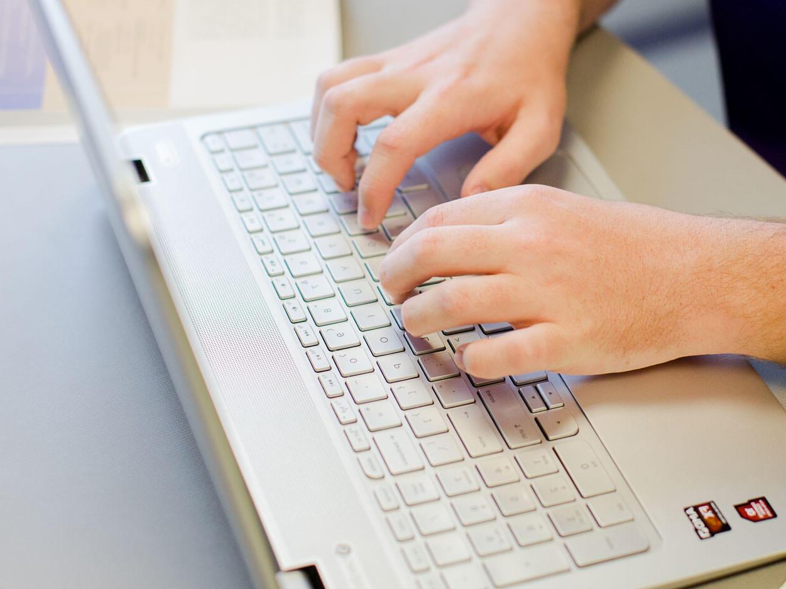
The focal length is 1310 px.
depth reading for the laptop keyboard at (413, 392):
719 millimeters
